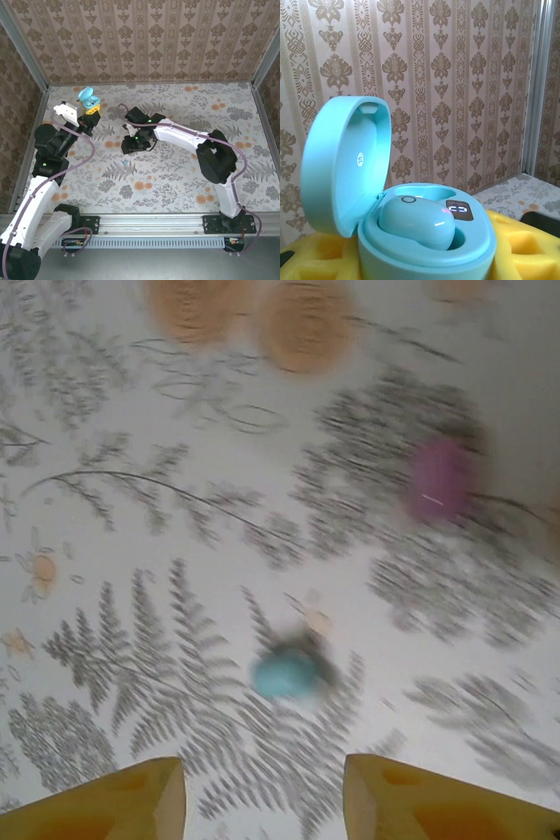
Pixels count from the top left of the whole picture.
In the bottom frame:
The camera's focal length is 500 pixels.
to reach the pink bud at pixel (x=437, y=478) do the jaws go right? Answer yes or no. Yes.
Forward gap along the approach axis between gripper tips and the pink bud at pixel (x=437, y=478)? ~5.6 centimetres.
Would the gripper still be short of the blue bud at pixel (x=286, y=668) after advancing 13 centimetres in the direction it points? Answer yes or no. No.
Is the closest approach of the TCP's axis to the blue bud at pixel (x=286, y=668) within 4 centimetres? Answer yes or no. Yes.
